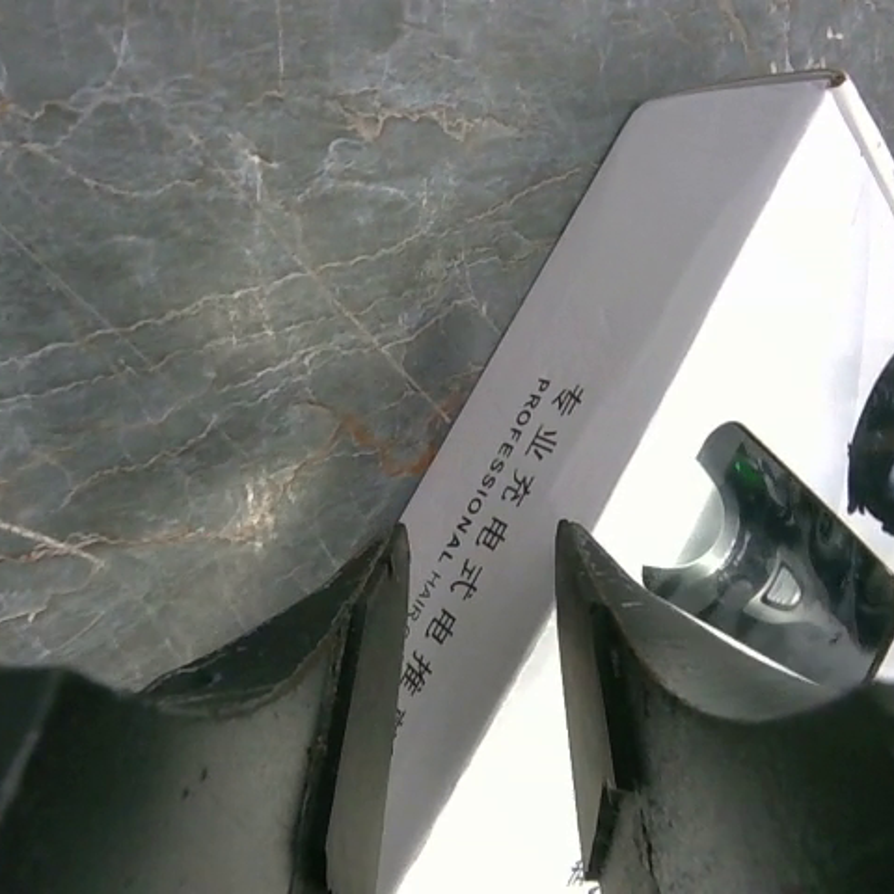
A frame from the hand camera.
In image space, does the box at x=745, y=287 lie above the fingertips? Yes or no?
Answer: yes
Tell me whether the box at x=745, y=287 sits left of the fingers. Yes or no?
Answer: no
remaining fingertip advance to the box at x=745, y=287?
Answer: 2 in
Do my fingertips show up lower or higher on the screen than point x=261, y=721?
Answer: higher
